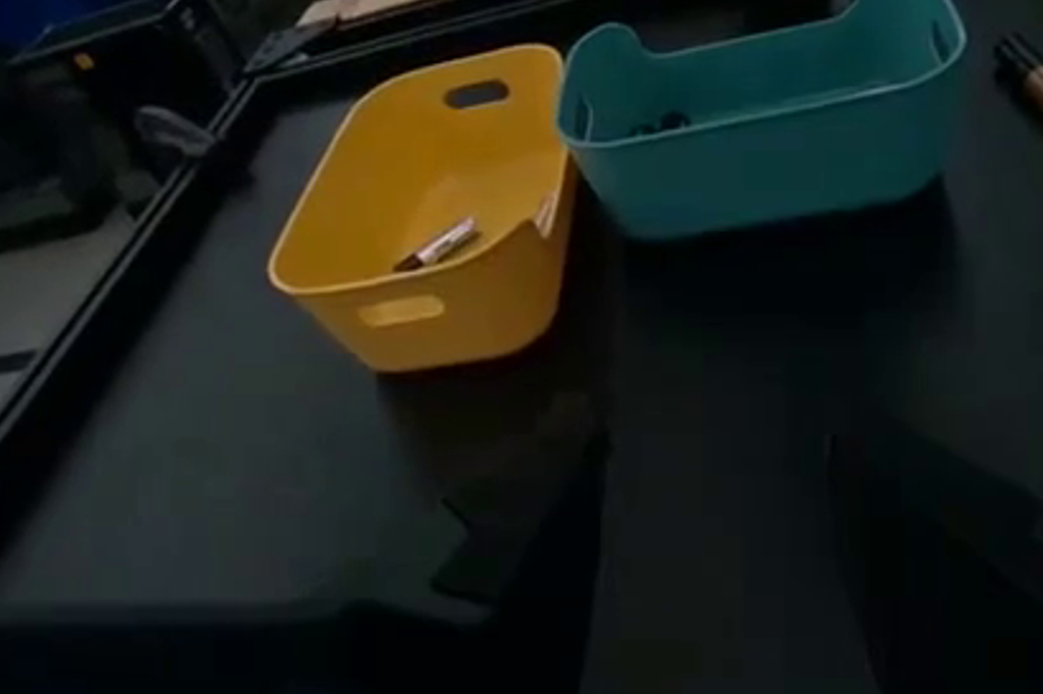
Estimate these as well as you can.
Q: What gripper opening do I need for the yellow tray?
A: 4.6 in
Q: Guess how far the yellow tray is from the lens.
A: 16.3 in
